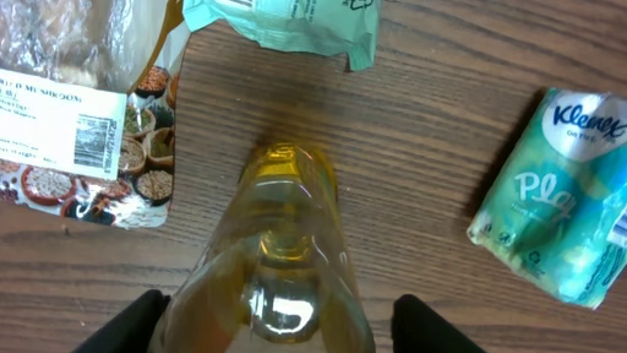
> how far is the Kleenex tissue pack at pixel x=583, y=194 from pixel x=80, y=330 in real life
Report lengths in cm. Round it.
About 24 centimeters.
> Give me the depth of pixel x=21, y=201. Report lengths in cm. Round it.
About 16 centimeters.
> Which has the larger depth value, the Kleenex tissue pack at pixel x=583, y=194 or pixel x=505, y=66?
Pixel x=505, y=66.
> Between pixel x=80, y=330 and pixel x=172, y=346, which is at greater depth?
Pixel x=80, y=330.
> Let me know the depth of pixel x=164, y=168. Report lengths in cm. Round it.
About 18 centimeters.
> How far away from the viewer does pixel x=263, y=10 sit, in cm? Round it.
About 15 centimeters.
> How far back from the lens is pixel x=418, y=66, in cm? Round it.
About 18 centimeters.
> what's the real distance pixel x=164, y=168 to pixel x=263, y=10
Report lengths in cm. Round it.
About 8 centimeters.
